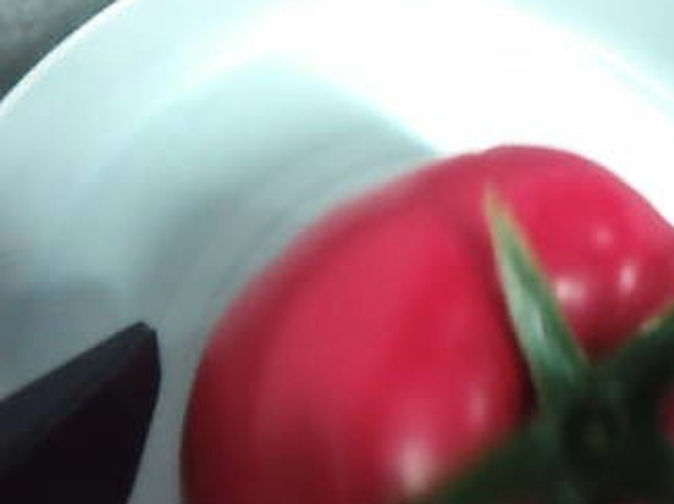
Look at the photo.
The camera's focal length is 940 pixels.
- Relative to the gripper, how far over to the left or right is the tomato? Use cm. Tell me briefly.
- Taken left-right from the claw, the tomato is located 1.3 cm left.
